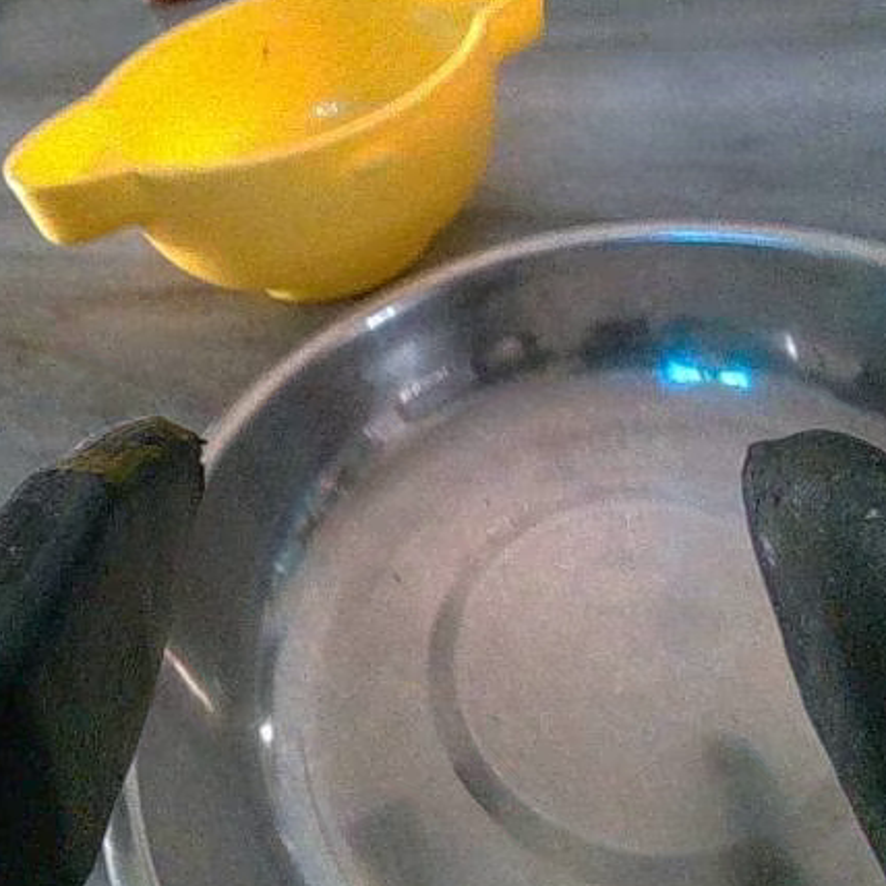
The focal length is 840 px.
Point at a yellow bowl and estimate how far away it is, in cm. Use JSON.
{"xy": [288, 152], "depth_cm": 16.8}
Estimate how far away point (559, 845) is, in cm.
12.0
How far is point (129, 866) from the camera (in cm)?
12.3
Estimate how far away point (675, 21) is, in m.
0.287
